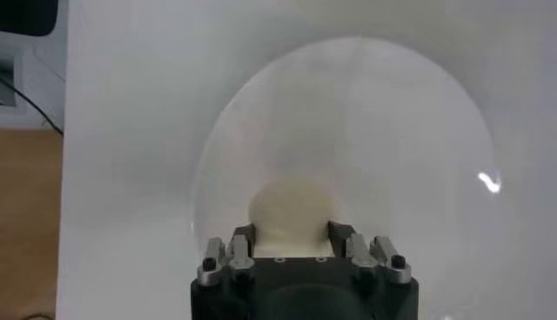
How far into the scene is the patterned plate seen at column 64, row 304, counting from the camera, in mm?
patterned plate not visible

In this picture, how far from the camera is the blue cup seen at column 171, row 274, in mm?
no blue cup in this image

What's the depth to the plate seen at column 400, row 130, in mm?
288 mm

